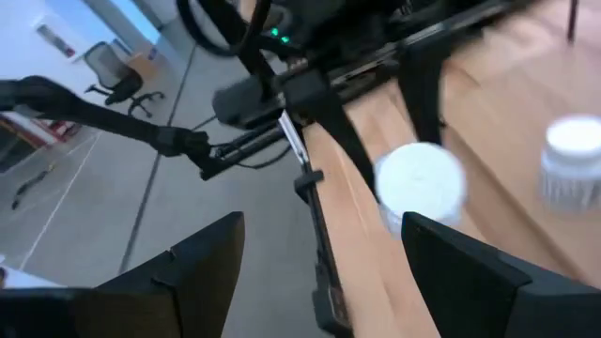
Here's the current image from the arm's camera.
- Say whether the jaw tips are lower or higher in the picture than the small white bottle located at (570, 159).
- lower
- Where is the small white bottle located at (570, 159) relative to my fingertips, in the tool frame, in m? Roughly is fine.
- right: 0.23m, down: 0.03m, forward: 0.16m
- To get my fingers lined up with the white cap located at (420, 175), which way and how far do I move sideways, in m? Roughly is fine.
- right: 0.05m
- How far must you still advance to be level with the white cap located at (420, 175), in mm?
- roughly 37mm
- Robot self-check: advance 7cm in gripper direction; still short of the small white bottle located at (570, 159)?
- yep
